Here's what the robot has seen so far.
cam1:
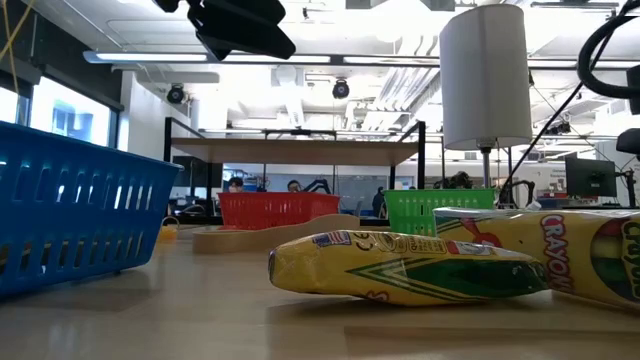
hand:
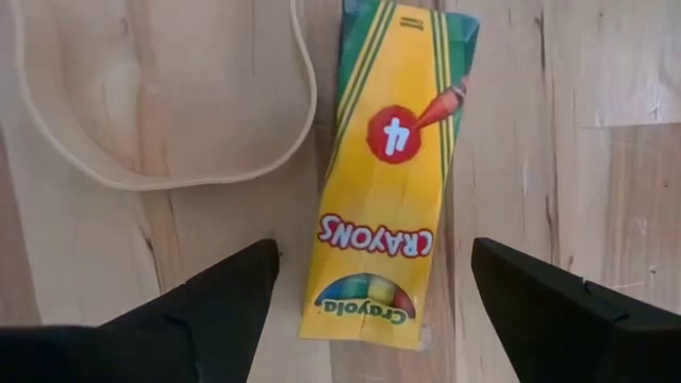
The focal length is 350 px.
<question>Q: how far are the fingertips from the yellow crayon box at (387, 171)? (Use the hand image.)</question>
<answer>32 mm.</answer>
